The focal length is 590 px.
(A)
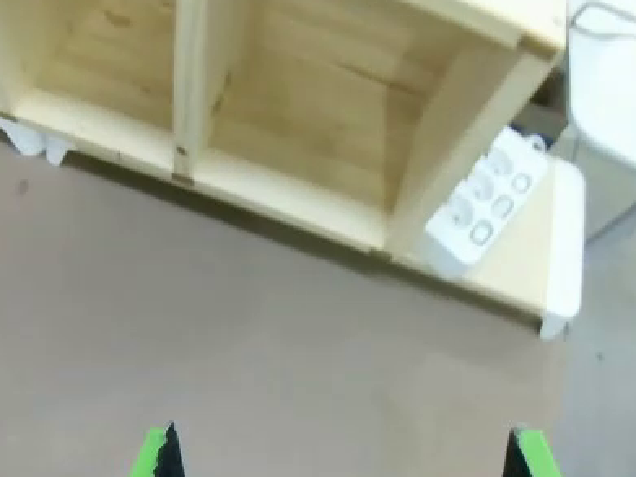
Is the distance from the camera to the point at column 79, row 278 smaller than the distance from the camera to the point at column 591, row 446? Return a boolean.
True

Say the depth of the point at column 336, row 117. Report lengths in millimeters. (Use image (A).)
571 mm

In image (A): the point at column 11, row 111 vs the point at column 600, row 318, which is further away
The point at column 600, row 318

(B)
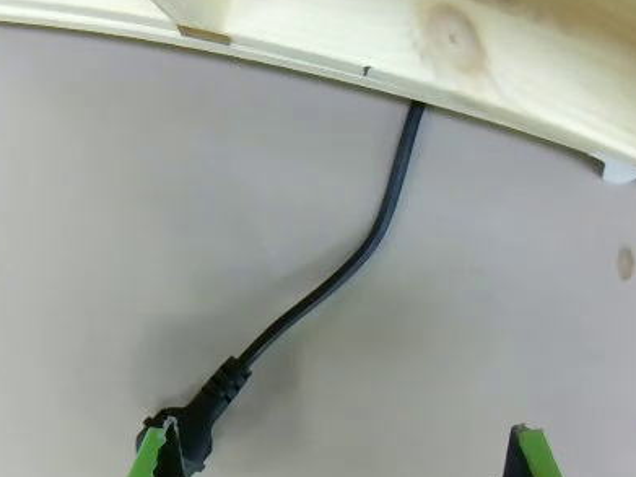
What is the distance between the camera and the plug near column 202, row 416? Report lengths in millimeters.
248 mm

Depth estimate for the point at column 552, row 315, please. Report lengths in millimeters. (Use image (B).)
269 mm

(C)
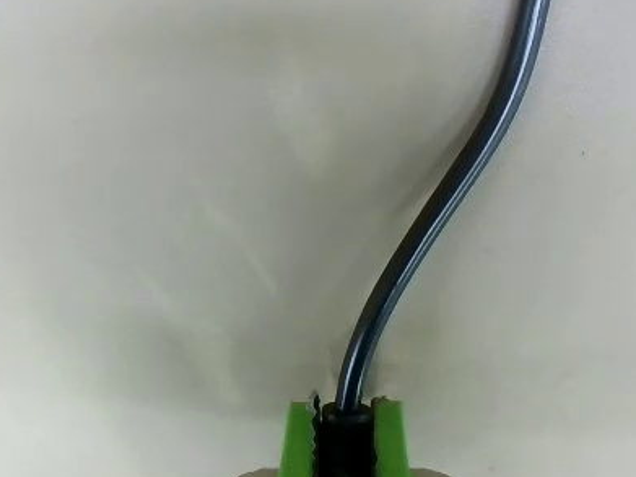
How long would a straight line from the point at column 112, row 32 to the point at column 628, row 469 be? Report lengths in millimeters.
204 mm

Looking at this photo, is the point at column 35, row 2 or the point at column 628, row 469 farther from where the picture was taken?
The point at column 628, row 469

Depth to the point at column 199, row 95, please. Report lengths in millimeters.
134 mm

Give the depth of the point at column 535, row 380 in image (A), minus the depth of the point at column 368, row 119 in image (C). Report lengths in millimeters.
439 mm

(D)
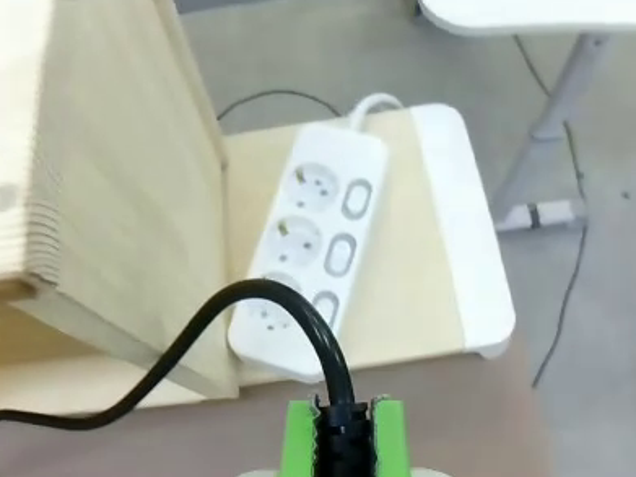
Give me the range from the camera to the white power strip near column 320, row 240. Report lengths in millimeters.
393 mm

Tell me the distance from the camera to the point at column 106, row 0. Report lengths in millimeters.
203 mm

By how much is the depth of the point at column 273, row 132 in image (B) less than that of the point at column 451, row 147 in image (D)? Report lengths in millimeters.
184 mm

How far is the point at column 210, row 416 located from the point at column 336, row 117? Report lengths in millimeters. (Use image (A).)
305 mm

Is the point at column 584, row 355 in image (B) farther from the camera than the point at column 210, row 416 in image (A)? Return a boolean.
False

